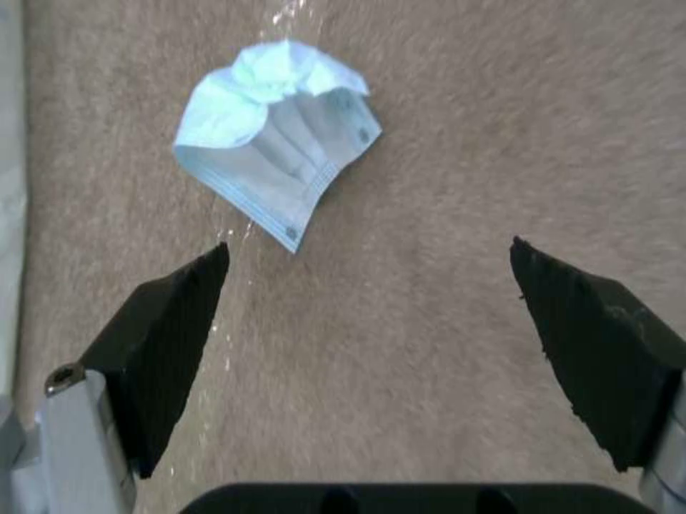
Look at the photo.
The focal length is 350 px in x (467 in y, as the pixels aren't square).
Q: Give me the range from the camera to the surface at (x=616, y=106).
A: It's roughly 18.4cm from the lens.
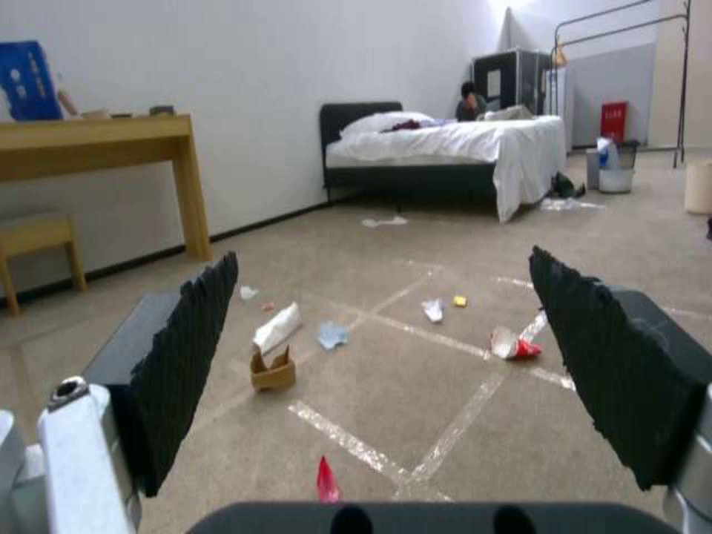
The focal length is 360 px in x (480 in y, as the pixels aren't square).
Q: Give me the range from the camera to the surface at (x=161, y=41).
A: It's roughly 263.1cm from the lens.
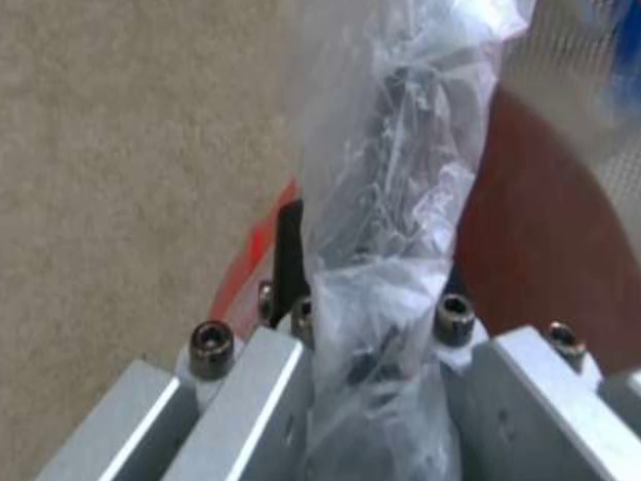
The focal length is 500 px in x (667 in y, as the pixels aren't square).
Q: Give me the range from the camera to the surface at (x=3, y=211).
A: It's roughly 41.9cm from the lens.
